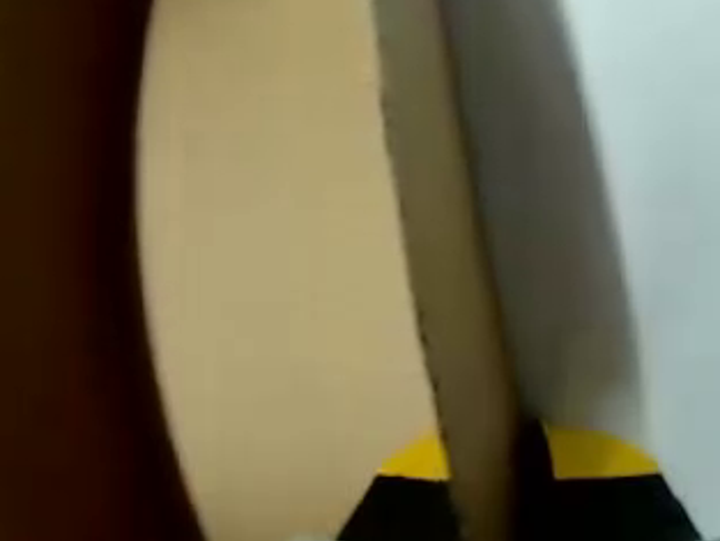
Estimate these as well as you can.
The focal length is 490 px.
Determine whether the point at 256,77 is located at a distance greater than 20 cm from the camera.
No.

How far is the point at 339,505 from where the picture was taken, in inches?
5.9 in.

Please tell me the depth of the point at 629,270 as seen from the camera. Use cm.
11.4 cm.

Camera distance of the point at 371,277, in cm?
13.7 cm.

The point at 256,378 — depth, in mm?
161 mm.

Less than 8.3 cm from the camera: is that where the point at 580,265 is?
No.

